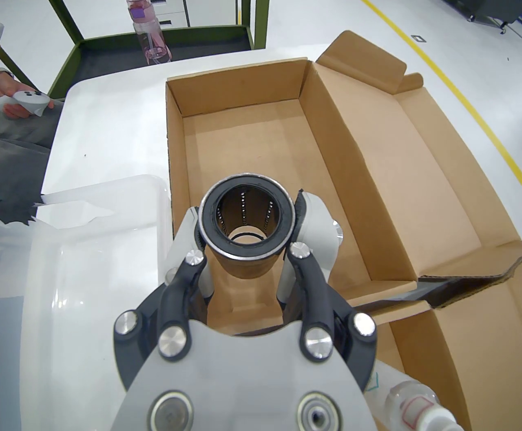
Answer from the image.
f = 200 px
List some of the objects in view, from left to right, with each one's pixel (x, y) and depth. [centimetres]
- green metal cart: [89, 58], 68.6 cm
- white plastic tray: [109, 251], 24.7 cm
- pink water bottle: [147, 27], 51.5 cm
- white drawer cabinet: [177, 20], 134.7 cm
- white drawer cabinet: [200, 12], 132.7 cm
- open cardboard box: [348, 128], 22.6 cm

